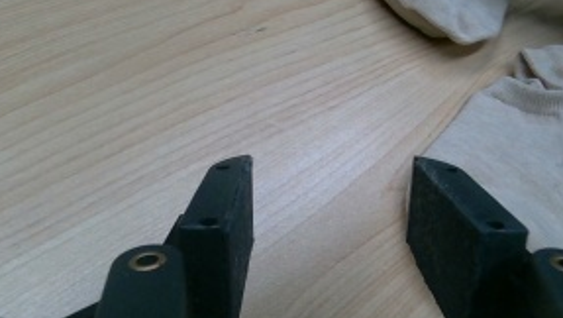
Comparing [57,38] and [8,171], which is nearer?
[8,171]

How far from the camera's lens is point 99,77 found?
0.186 meters

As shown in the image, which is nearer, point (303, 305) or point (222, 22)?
point (303, 305)

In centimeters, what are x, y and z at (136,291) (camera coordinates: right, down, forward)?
(-2.1, 1.9, 6.2)

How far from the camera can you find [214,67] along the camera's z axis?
0.649 feet

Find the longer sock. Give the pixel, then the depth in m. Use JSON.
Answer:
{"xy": [562, 146], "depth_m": 0.191}

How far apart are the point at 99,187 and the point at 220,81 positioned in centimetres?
7.1

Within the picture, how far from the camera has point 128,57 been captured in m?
0.195

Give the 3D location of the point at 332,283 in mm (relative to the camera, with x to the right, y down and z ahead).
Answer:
(17, 42, 143)

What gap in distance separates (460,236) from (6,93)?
0.588 ft

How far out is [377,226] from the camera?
0.158 m

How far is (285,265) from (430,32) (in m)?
0.156

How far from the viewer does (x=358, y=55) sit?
0.708 feet

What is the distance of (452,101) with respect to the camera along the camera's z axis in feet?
0.672

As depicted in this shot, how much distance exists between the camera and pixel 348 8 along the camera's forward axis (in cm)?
24.0

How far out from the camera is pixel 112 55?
0.194 m

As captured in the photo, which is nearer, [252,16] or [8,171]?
[8,171]

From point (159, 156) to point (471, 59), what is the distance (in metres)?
0.169
